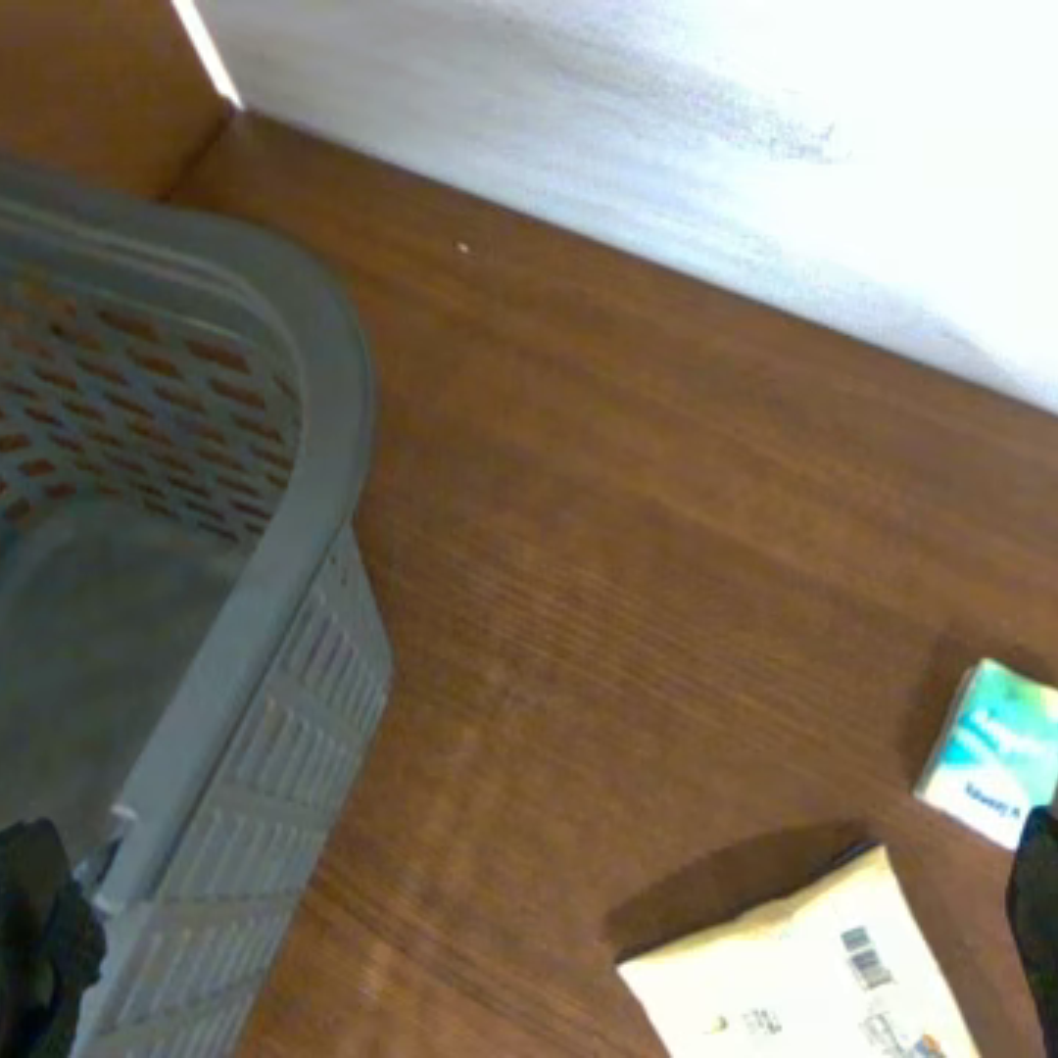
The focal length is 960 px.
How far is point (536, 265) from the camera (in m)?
0.614
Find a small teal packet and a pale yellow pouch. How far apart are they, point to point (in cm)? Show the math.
Small teal packet: at (1012, 724), depth ≈ 45.7 cm
Pale yellow pouch: at (812, 980), depth ≈ 42.0 cm
Gap in the image plane ≈ 15.0 cm
Depth gap = 45.7 - 42.0 = 3.7 cm
Distance = sqrt(gap in the image plane^2 + depth gap^2) = sqrt(15.0^2 + 3.7^2) = 15.4 cm
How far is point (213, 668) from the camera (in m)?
0.220
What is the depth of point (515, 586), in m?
0.531
